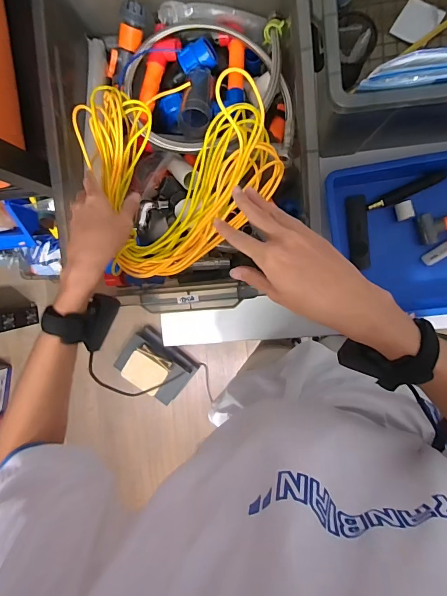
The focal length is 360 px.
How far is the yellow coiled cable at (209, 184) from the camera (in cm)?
48.6
